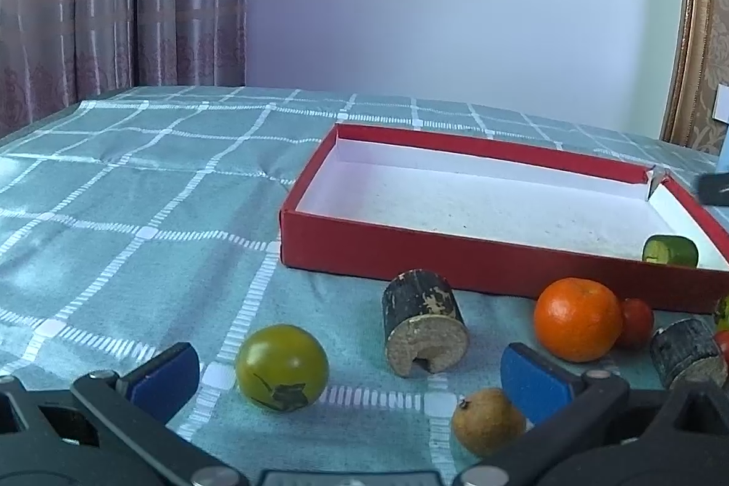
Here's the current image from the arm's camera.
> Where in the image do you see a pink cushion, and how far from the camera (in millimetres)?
Not in the image.
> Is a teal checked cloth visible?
Yes.
